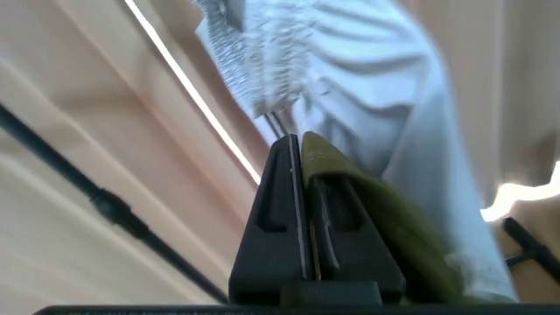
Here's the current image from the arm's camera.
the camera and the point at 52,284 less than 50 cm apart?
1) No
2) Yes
1

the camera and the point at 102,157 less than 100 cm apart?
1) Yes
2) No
1

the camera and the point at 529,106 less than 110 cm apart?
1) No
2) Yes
2

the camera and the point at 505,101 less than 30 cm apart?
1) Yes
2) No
2

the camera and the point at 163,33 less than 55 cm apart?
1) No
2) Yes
2

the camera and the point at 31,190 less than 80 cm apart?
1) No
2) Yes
2

